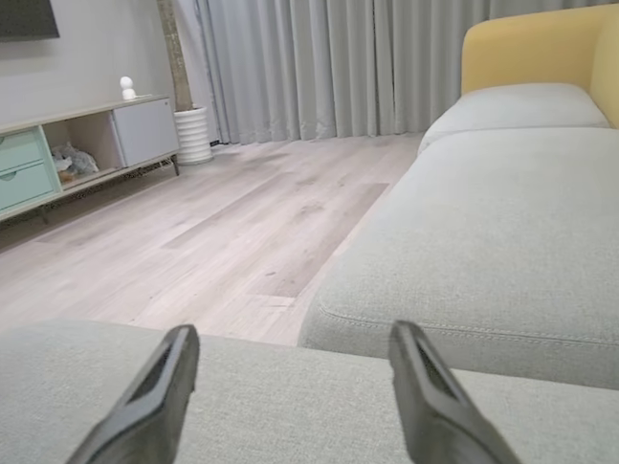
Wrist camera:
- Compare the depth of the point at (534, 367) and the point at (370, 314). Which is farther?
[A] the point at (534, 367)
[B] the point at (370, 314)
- B
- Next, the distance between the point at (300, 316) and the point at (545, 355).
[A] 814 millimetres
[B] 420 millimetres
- A
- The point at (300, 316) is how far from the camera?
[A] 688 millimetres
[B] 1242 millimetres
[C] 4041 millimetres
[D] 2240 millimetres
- B
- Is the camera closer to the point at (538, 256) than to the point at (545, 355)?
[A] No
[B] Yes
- A
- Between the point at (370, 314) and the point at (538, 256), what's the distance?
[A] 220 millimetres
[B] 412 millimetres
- A
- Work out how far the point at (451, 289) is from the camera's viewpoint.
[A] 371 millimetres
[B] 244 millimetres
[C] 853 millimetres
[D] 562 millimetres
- D
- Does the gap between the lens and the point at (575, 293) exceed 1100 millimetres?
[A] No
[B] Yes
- A
